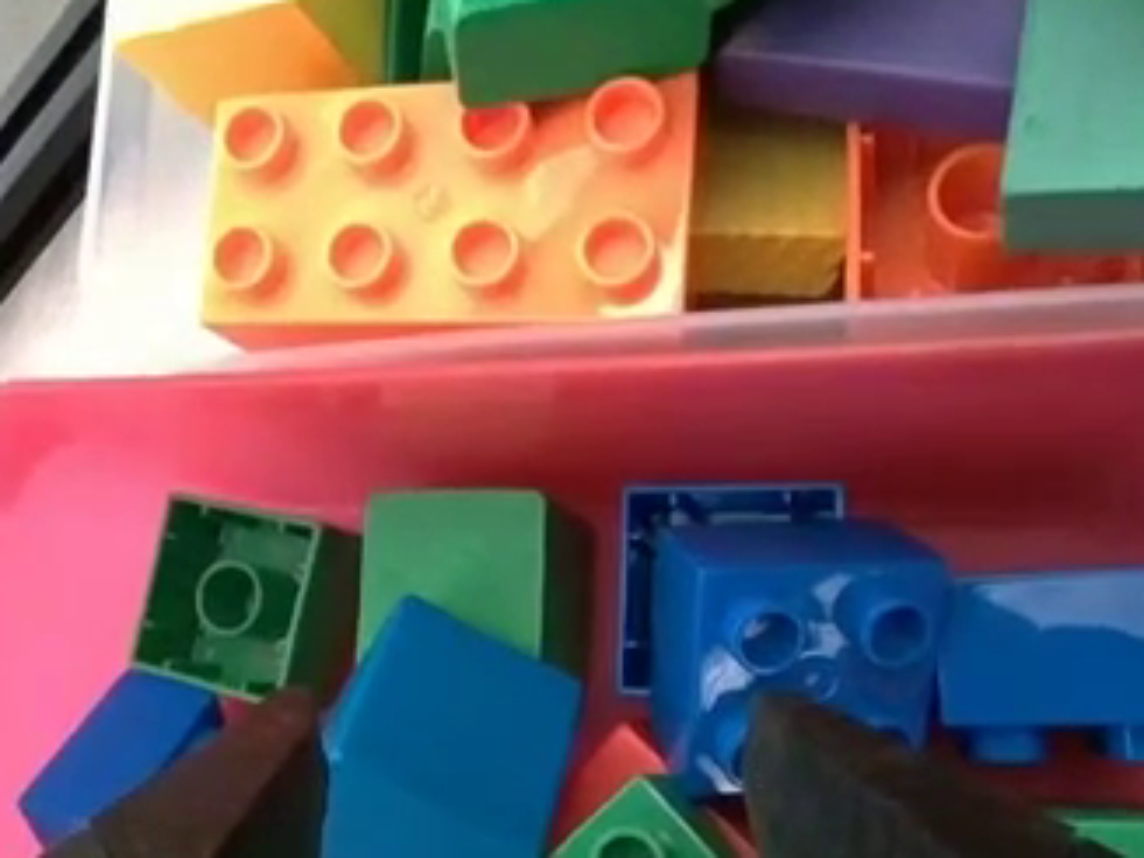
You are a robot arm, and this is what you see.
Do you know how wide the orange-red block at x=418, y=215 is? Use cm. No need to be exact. ~3 cm
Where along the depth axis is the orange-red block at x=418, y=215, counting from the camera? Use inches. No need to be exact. ~6 in
